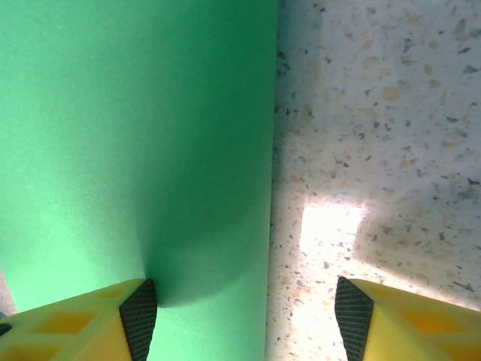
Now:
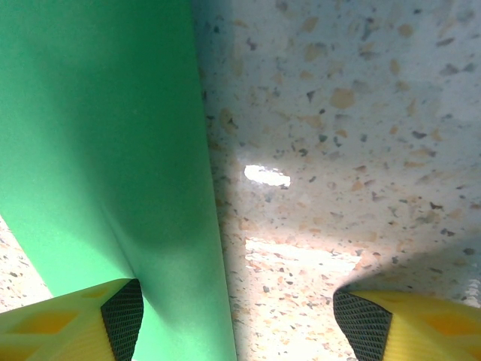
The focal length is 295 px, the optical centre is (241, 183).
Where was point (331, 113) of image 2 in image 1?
[383, 105]
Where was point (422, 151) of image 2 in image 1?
[455, 133]
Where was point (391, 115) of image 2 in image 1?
[428, 105]
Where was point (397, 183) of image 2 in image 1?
[437, 161]
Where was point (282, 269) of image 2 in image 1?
[341, 244]
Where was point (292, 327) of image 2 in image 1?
hidden
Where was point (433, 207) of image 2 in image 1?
[471, 182]
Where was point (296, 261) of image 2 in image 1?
[354, 235]
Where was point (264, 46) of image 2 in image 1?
[336, 60]
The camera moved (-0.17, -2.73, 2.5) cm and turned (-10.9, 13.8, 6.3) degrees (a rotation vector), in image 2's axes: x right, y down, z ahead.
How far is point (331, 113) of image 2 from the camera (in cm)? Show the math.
Same point in image 1: (383, 105)
Lens distortion: small
Corrected for the turn = (383, 105) rotated by (10.9, -13.8, -6.3) degrees = (298, 38)
Parallax in y = 38 - 113 = -75 px
Pixels from centre = 38 - 183 = -145 px
Depth = (focal length × move down - pixels from centre × move ahead) / parallax = (295 × (-2.73) - (-145) × 2.5) / (-75) = (-805.35 - (-362.5)) / (-75) = -442.85 / (-75) = 5.9 cm
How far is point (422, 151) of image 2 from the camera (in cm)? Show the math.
Same point in image 1: (455, 133)
Lens distortion: small
Corrected for the turn = (455, 133) rotated by (10.9, -13.8, -6.3) degrees = (360, 65)
Parallax in y = 65 - 151 = -86 px
Pixels from centre = 65 - 183 = -118 px
Depth = (focal length × move down - pixels from centre × move ahead) / parallax = (295 × (-2.73) - (-118) × 2.5) / (-86) = (-805.35 - (-295)) / (-86) = -510.35 / (-86) = 5.9 cm
